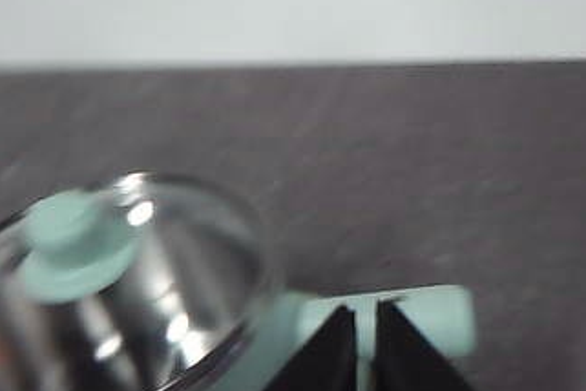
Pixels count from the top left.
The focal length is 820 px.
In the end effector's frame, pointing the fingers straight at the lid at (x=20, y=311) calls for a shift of 16 cm to the left and 15 cm down.
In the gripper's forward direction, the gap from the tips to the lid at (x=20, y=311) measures 23 cm.
